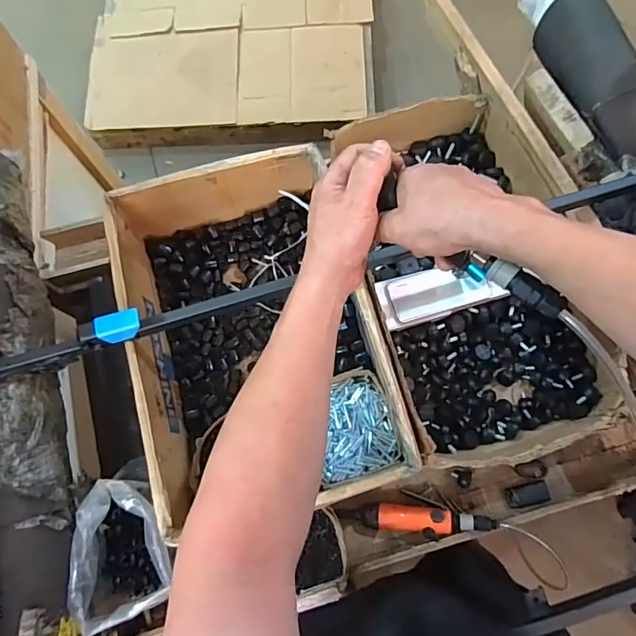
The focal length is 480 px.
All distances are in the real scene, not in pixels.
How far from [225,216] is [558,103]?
23.93 inches

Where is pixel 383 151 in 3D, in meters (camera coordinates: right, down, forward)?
(0.058, -0.146, 0.423)

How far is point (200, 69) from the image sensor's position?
1.73 metres

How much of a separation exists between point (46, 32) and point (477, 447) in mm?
2466

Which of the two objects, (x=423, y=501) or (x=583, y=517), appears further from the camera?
(x=583, y=517)

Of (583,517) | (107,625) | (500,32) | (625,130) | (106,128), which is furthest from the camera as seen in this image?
(500,32)

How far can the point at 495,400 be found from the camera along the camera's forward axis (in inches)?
30.67

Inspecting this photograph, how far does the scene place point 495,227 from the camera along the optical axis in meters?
0.35

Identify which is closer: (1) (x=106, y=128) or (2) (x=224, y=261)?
(2) (x=224, y=261)

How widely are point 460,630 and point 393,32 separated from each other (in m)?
1.90

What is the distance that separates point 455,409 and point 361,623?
36.4cm

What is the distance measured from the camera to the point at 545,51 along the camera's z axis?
85.2 cm

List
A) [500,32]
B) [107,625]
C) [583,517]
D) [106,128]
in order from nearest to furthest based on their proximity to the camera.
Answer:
[107,625], [583,517], [106,128], [500,32]

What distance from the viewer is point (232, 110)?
5.523ft

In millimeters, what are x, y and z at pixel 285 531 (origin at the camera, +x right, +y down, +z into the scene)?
(-24, 161, 359)

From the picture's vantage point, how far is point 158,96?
1.70m

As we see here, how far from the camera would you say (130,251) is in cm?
77.2

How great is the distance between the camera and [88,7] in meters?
2.12

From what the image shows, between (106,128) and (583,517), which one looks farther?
(106,128)

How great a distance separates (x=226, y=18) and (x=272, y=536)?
193.6cm

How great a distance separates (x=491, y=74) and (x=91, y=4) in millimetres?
2081

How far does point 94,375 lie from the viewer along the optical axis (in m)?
0.91

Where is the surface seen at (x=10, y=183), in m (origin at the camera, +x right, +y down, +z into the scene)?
(-0.505, -0.220, 0.800)
